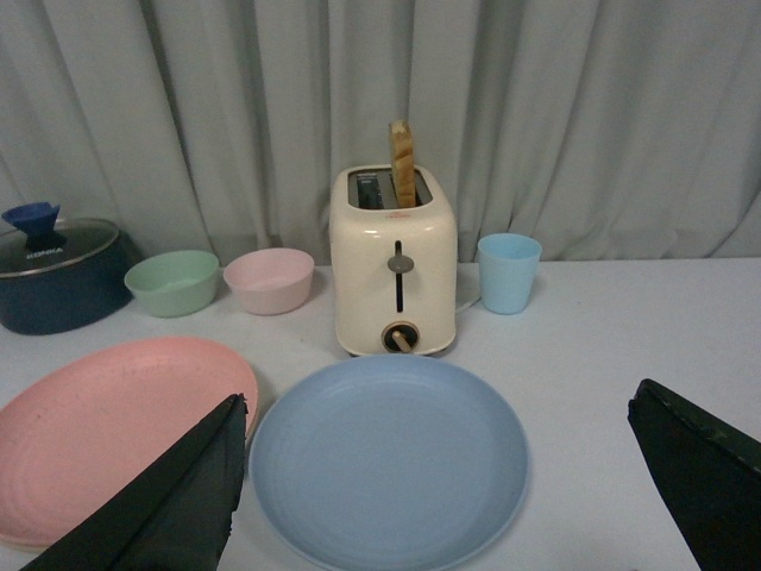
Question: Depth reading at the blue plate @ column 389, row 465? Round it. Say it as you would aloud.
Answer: Forty centimetres.

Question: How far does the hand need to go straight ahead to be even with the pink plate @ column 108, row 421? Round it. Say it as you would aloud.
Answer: Twenty-five centimetres.

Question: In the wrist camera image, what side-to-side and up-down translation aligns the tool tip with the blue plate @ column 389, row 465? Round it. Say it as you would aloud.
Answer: Left: zero centimetres / down: twenty-six centimetres.

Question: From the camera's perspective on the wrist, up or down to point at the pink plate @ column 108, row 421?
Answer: Down.

